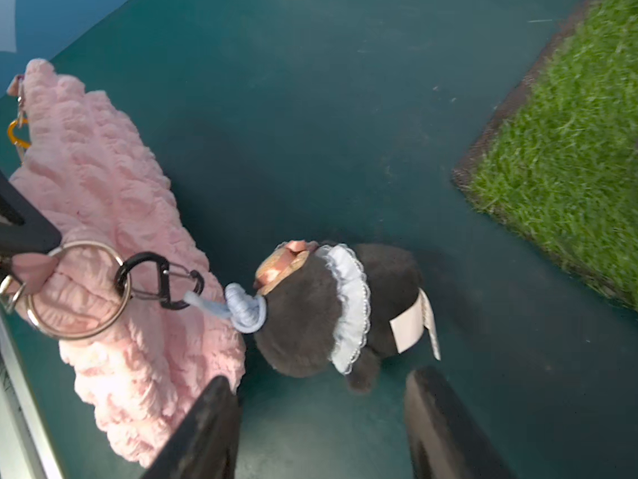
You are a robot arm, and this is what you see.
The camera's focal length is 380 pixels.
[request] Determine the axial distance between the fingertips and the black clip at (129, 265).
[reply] 9.5 centimeters
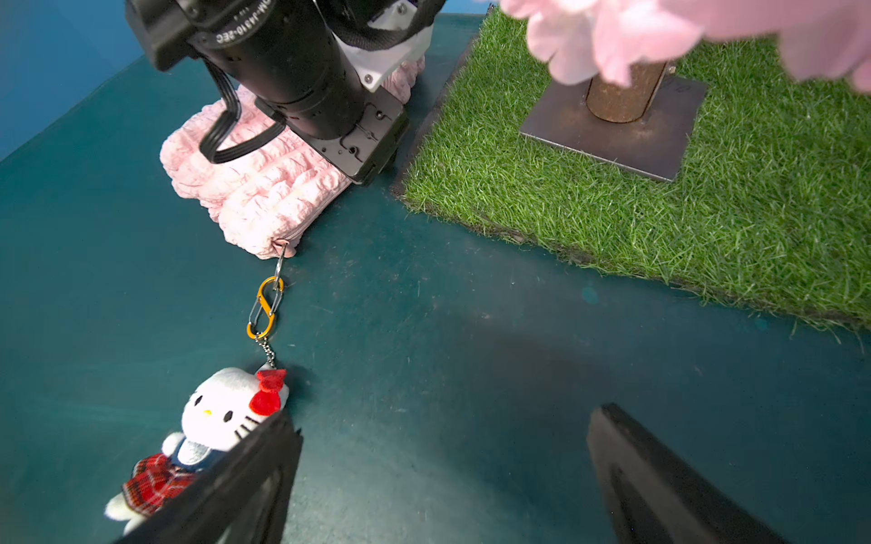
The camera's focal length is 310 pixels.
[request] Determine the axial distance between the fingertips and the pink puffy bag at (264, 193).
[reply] 20.4 centimeters
